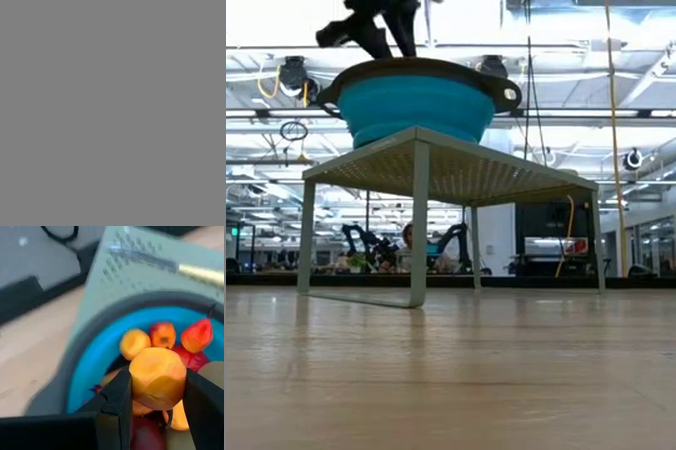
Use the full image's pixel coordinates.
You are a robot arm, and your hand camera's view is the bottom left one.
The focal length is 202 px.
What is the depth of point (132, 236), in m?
0.29
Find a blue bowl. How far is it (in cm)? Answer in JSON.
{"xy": [88, 359], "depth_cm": 17.7}
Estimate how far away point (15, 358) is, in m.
0.37
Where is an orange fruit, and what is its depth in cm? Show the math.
Position in the image: (157, 377)
Edge pixels: (157, 347), (157, 409)
Size in pixels = 409 - 347 = 62 px
Physical size ≈ 3.0 cm
Depth = focal length * physical size / size in pixels = 202 * 3.0 / 62 = 9.8 cm
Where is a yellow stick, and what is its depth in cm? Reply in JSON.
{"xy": [212, 278], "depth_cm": 28.8}
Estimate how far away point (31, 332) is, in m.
0.39
